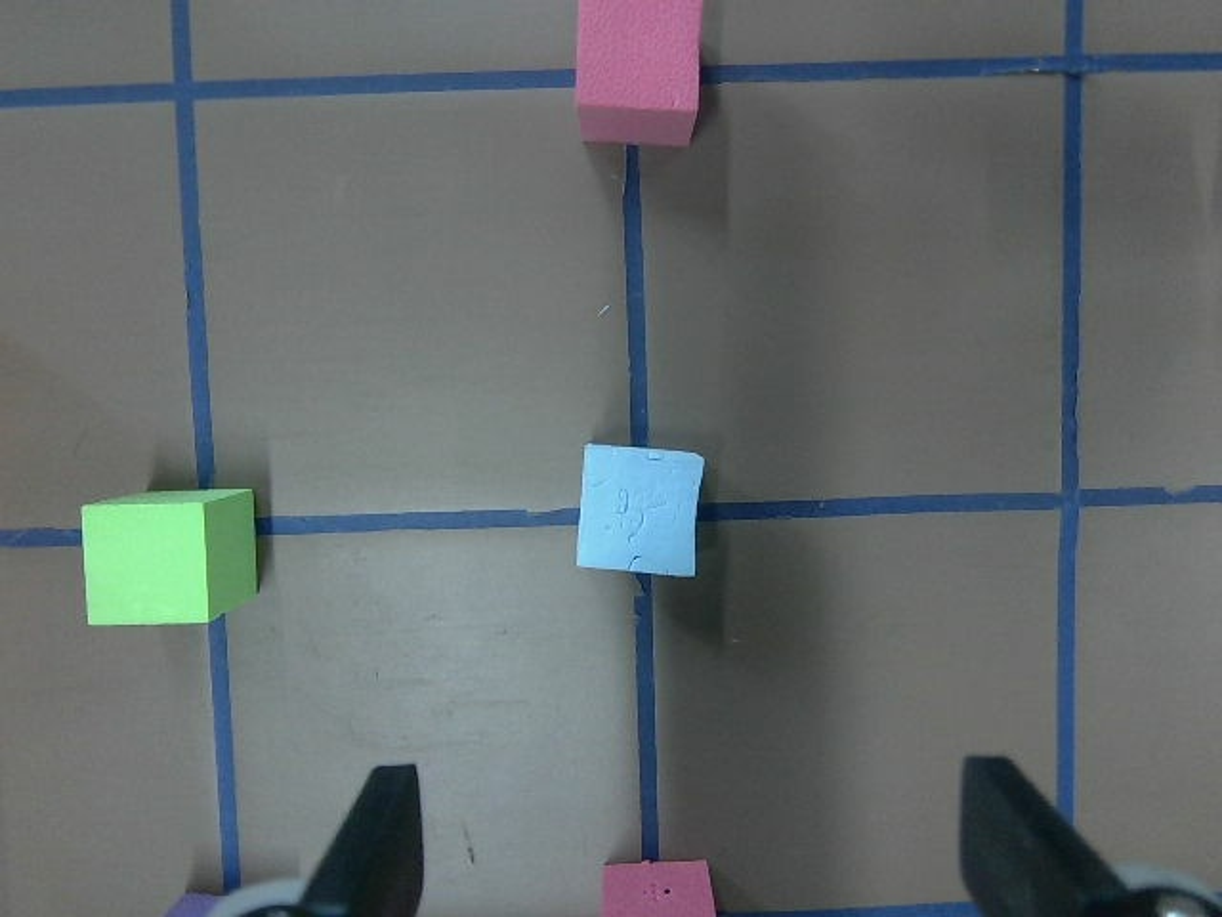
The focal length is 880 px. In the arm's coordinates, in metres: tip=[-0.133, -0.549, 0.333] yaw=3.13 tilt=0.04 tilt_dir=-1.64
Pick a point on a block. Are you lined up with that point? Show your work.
Block: at (172, 553)
Where the gripper would land: (639, 537)
Error right in the image: about -0.238 m
Error up in the image: about -0.006 m
Image right, in the arm's axes = (cos(yaw), sin(yaw)) = (cos(3.13), sin(3.13)) = (-1.000, 0.012)
Image up, in the arm's axes = (-sin(yaw), cos(yaw)) = (-0.012, -1.000)
Move = error right * image right + error up * image up = -0.238 * (-1.000, 0.012) + (-0.006) * (-0.012, -1.000) = (0.238, 0.003) m
Target = tip + move = (-0.133, -0.549) + (0.238, 0.003) = (0.105, -0.546) m
Distance to move = sqrt(0.238^2 + 0.003^2) = 0.238 m
Lined up (within 0.02 m)? 0.238 >= 0.02, so no
